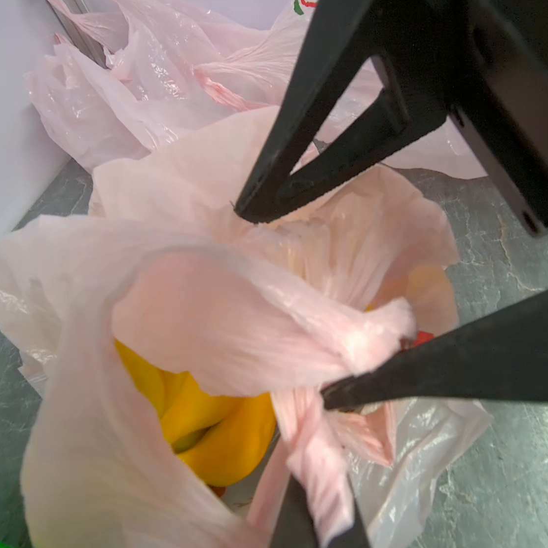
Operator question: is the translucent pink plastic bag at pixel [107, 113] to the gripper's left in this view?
Yes.
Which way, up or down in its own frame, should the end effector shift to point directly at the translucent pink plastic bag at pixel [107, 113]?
Up.
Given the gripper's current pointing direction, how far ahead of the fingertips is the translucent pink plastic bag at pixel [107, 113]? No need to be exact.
Roughly 31 cm.
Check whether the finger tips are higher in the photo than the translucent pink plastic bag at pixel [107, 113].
No.
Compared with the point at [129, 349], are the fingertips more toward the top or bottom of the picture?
Bottom.
